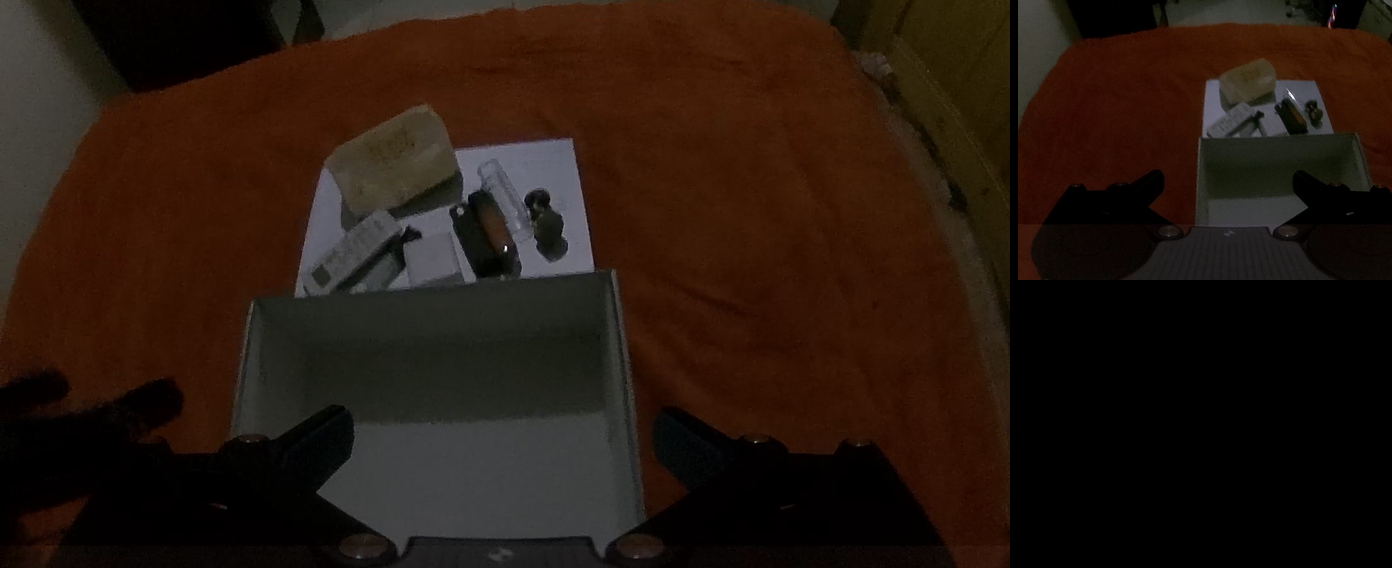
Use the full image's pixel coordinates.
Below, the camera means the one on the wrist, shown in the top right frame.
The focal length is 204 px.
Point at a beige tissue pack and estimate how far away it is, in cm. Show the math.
Position in the image: (1248, 83)
Opposite edges: (1222, 91), (1275, 72)
Size in pixels = √((1275 - 1222)² + (91 - 72)²) = 56 px
Physical size ≈ 15.8 cm
Distance = focal length · physical size / size in pixels = 204 · 15.8 / 56 = 57.6 cm
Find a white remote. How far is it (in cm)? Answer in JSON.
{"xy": [1231, 122], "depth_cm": 52.2}
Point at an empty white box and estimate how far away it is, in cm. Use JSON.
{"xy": [1282, 151], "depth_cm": 43.1}
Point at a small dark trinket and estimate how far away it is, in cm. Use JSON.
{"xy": [1313, 111], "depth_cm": 51.2}
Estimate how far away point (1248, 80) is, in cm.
54.5
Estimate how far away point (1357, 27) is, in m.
1.153
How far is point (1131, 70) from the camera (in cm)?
68.7
